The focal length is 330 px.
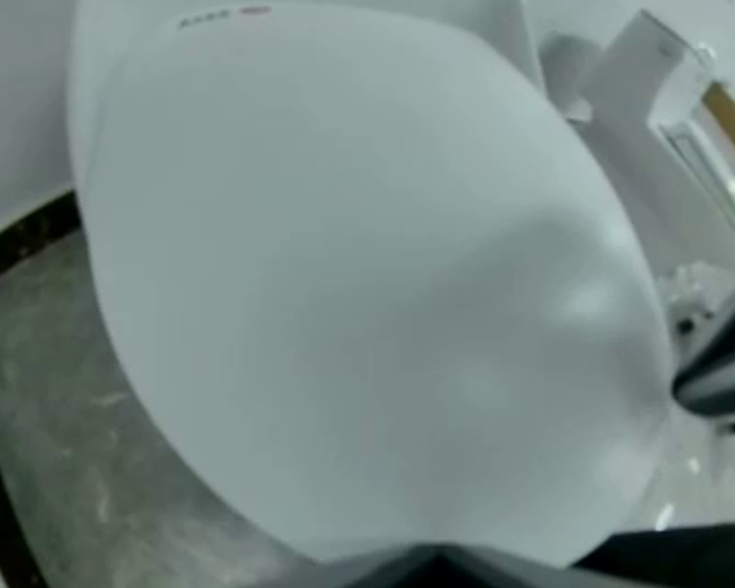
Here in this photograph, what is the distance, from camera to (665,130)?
643mm

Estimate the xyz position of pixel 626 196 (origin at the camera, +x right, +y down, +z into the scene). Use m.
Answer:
(0.712, -0.322, 0.788)

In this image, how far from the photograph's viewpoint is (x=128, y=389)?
504mm

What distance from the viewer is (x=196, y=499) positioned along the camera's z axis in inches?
17.41

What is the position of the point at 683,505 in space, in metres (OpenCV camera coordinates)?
(0.861, 0.537, 0.524)

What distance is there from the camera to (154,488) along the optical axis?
437mm

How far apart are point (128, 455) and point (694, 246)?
4.445 ft

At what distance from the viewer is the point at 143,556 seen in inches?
14.90

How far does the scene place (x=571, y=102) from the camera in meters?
1.060

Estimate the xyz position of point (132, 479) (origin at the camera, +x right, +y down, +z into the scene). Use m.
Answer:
(-0.393, 0.269, 0.436)

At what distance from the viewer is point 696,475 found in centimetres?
57.5

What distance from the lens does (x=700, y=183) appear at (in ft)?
1.891

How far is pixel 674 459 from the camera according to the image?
0.585 meters

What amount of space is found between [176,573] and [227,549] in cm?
9.4
